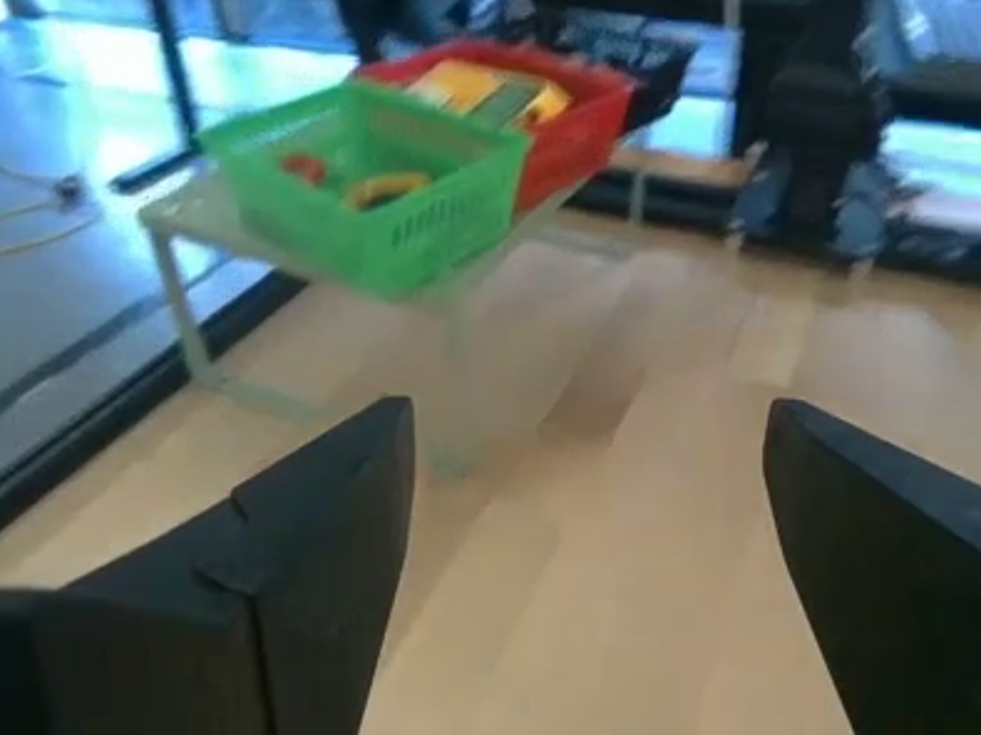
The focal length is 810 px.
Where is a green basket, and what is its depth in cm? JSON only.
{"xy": [371, 130], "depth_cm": 49.2}
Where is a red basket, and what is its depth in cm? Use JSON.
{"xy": [574, 137], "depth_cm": 47.2}
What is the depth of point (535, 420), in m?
0.525
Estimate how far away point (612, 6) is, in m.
1.039
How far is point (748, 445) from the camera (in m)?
0.505
